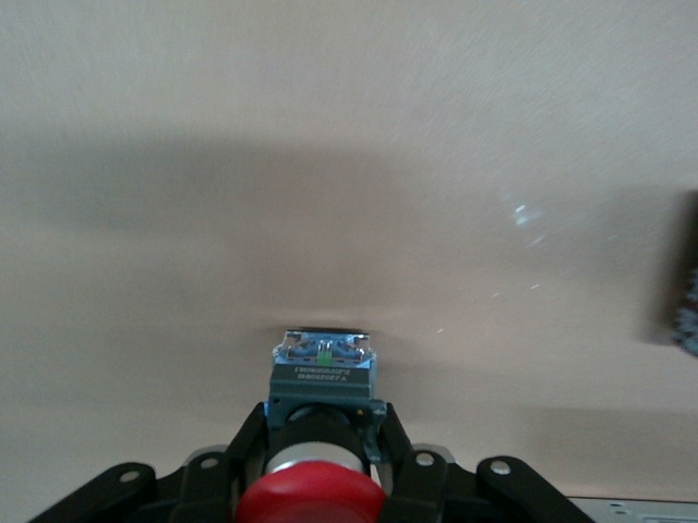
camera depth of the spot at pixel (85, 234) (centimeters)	16
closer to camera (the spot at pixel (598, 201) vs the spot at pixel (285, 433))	spot at pixel (285, 433)
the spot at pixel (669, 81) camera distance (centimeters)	14
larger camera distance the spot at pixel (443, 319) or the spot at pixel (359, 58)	spot at pixel (443, 319)
